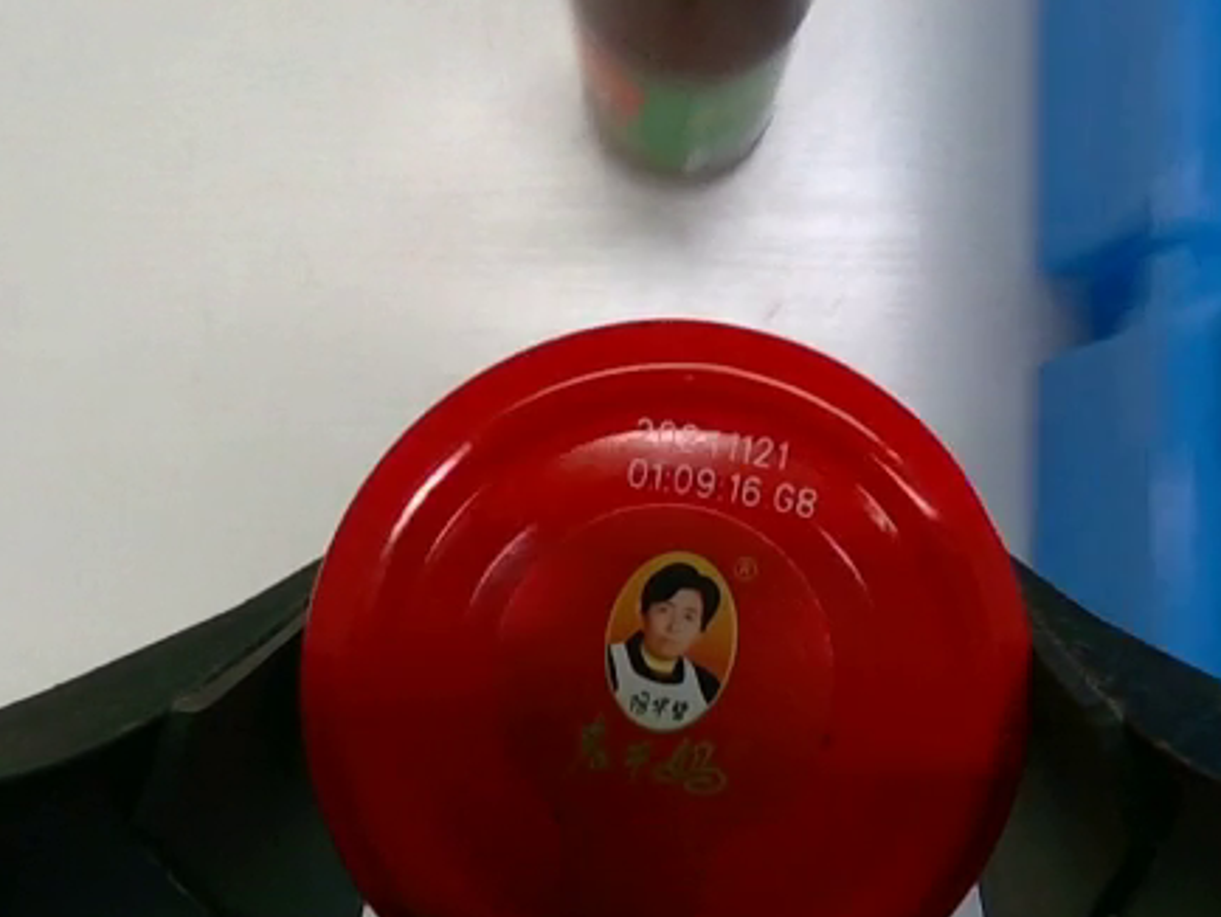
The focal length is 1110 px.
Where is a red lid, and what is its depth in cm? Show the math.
Position in the image: (668, 645)
Edge pixels: (341, 849), (987, 526)
Size in pixels = √((987 - 341)² + (849 - 526)²) = 722 px
Physical size ≈ 6.4 cm
Depth = focal length · physical size / size in pixels = 1110 · 6.4 / 722 = 9.8 cm
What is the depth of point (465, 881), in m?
0.094
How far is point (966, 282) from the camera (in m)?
0.321
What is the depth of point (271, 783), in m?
0.100
